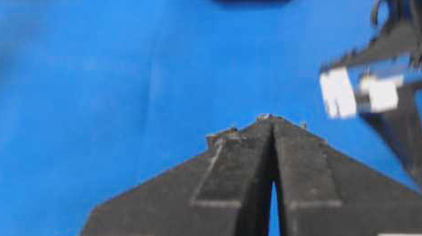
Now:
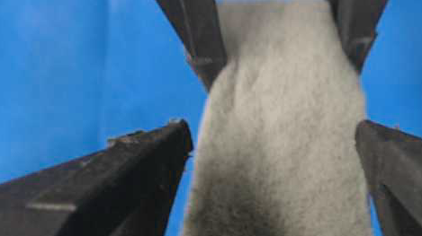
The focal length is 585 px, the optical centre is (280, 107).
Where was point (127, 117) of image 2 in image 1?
[158, 171]
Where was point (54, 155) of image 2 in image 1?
[99, 193]
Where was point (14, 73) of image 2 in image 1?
[73, 139]
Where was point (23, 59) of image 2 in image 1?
[81, 130]
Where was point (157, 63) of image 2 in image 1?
[183, 138]
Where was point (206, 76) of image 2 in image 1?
moved
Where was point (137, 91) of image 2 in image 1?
[167, 155]
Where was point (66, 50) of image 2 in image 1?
[114, 126]
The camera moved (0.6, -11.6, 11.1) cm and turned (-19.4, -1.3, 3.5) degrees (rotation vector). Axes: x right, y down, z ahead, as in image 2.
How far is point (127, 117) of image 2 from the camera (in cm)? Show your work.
In image 1: (158, 171)
Lens distortion: small
Without the rotation = (158, 171) rotated by (19.4, 1.3, -3.5) degrees = (168, -22)
Disparity in y = -22 - 117 = -139 px
Pixels from centre = -22 - 107 = -129 px
Depth = (focal length × move down - pixels from centre × move ahead) / disparity = (585 × (-11.6) - (-129) × 11.1) / (-139) = (-6786 - (-1431.9)) / (-139) = -5354.1 / (-139) = 38.5 cm
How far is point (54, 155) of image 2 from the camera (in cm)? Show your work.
In image 1: (99, 193)
Lens distortion: small
Without the rotation = (99, 193) rotated by (19.4, 1.3, -3.5) degrees = (112, 4)
Disparity in y = 4 - 155 = -151 px
Pixels from centre = 4 - 107 = -103 px
Depth = (focal length × move down - pixels from centre × move ahead) / disparity = (585 × (-11.6) - (-103) × 11.1) / (-151) = (-6786 - (-1143.3)) / (-151) = -5642.7 / (-151) = 37.4 cm
